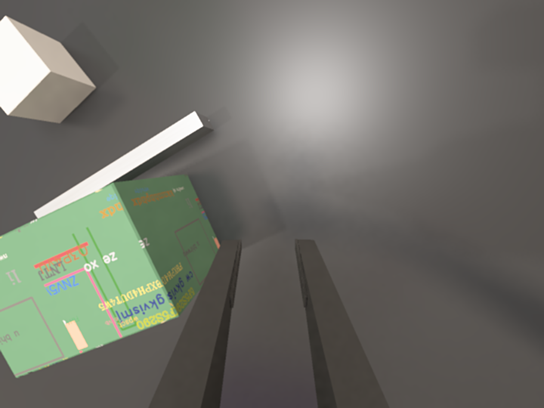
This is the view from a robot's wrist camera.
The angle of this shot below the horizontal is 80°.
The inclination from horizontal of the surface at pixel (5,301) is 0°.
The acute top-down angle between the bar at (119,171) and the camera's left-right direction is 29°.
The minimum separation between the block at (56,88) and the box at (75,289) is 6.8 cm.
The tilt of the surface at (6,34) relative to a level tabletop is 0°.
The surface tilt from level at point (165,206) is 90°.
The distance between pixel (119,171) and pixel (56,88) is 6.0 cm.
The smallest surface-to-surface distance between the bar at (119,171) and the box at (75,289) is 0.7 cm.
